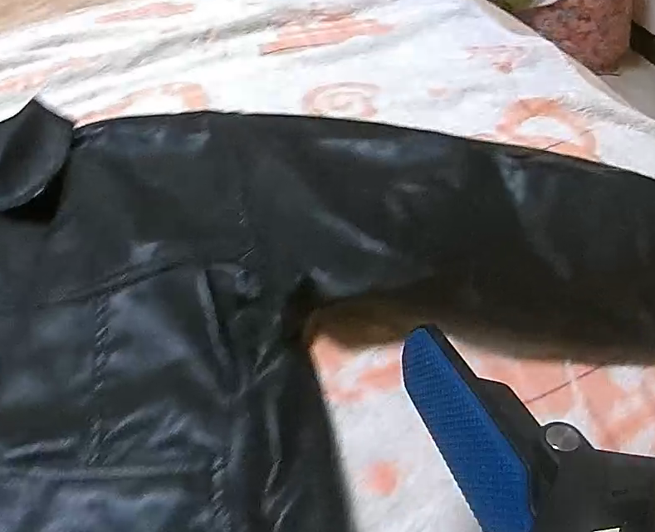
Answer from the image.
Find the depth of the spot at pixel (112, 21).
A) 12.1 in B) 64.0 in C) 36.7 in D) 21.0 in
D) 21.0 in
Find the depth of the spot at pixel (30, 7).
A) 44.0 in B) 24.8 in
B) 24.8 in
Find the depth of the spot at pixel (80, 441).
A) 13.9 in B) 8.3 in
B) 8.3 in
